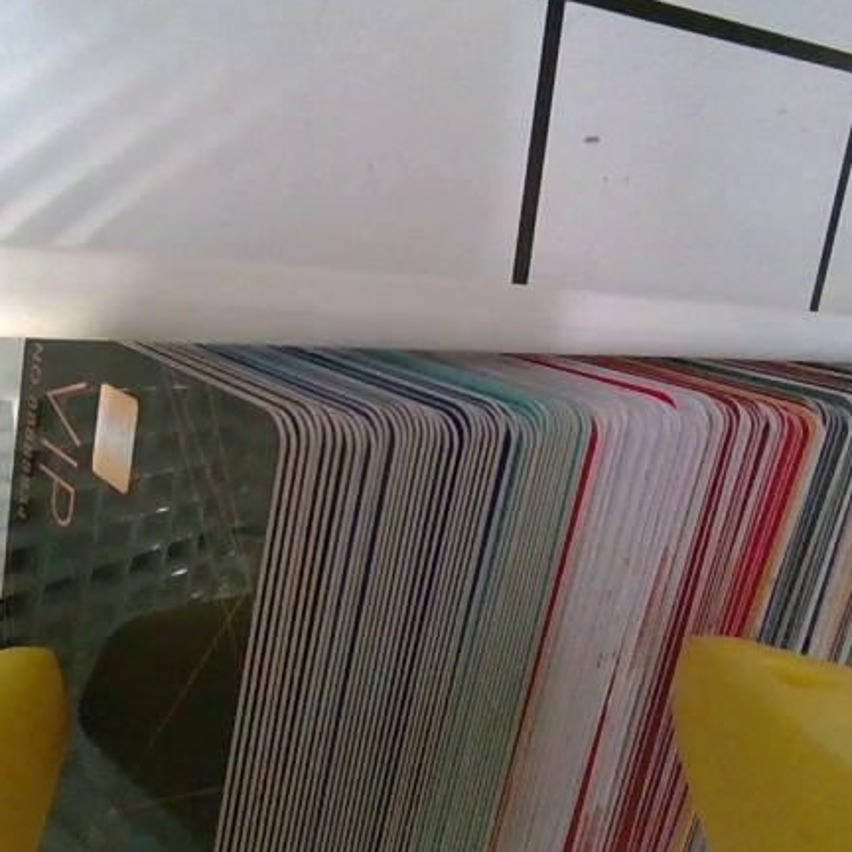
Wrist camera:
**Someone wants to drag the credit cards at (505, 580) to the white tray at (306, 296). Do they drag it right or left in the picture?**
left

**Judging by the image, which way, down or up, should the credit cards at (505, 580) go to reach the white tray at (306, 296)?**
up

